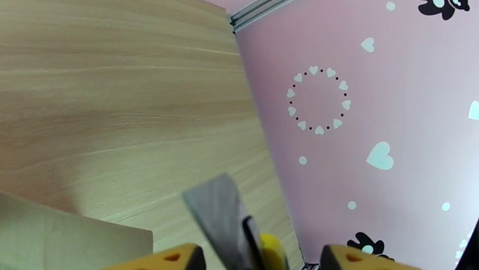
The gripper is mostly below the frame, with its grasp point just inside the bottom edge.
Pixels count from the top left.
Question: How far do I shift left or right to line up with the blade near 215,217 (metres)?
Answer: Left: 0.012 m.

